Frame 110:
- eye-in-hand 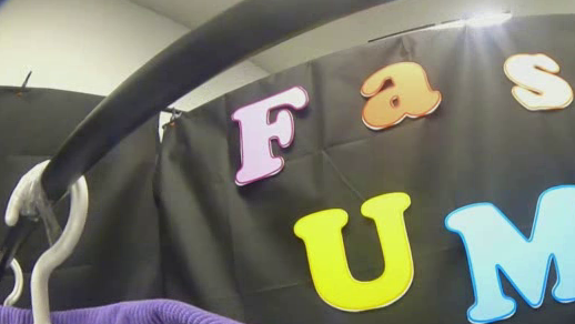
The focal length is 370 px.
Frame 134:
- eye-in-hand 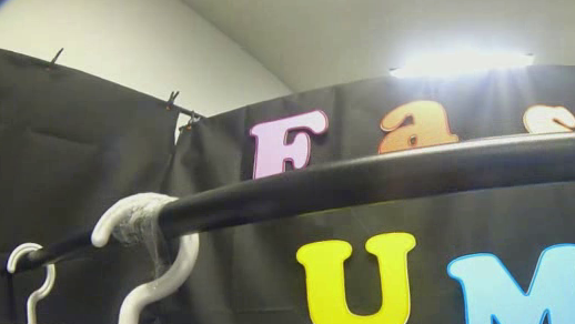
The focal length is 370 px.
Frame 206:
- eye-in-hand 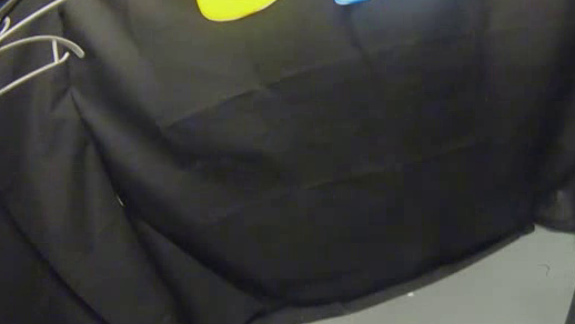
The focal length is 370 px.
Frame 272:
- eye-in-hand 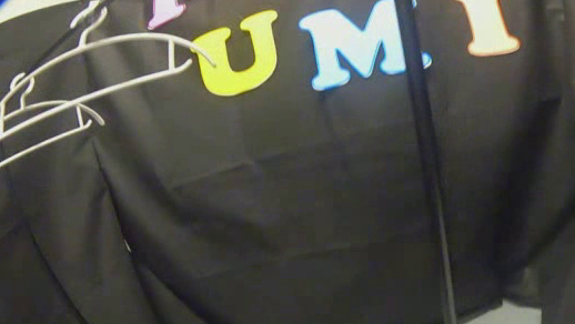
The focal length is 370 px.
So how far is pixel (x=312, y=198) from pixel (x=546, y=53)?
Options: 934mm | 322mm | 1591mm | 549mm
934mm
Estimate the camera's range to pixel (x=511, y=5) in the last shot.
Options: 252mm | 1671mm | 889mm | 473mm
889mm
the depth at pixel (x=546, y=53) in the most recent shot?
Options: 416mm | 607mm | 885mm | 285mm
885mm
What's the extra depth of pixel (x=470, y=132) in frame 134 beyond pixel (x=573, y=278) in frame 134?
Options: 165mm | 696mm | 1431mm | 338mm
338mm
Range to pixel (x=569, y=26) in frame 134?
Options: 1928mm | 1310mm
1928mm
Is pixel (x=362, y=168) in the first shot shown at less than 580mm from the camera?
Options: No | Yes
No
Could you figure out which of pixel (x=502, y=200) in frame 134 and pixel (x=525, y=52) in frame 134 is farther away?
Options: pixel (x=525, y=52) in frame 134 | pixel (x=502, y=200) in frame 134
pixel (x=525, y=52) in frame 134
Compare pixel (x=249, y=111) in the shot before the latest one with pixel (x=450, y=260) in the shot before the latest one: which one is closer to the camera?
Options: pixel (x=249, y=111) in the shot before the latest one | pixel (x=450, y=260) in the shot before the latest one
pixel (x=249, y=111) in the shot before the latest one
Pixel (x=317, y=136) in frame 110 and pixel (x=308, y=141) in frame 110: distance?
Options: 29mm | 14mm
29mm
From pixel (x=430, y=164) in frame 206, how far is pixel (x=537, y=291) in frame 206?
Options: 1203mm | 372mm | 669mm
669mm
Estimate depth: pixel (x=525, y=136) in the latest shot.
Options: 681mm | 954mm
954mm
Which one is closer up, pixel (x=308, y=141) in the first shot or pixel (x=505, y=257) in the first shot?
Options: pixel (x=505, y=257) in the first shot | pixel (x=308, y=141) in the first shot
pixel (x=505, y=257) in the first shot
